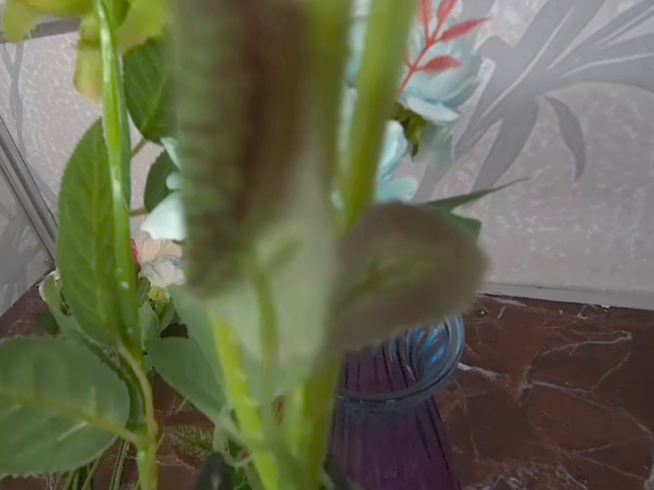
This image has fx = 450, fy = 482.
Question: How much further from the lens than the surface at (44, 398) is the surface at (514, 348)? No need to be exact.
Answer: 0.43m

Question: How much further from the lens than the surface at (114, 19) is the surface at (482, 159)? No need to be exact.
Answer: 0.43m

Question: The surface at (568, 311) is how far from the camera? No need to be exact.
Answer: 0.56m

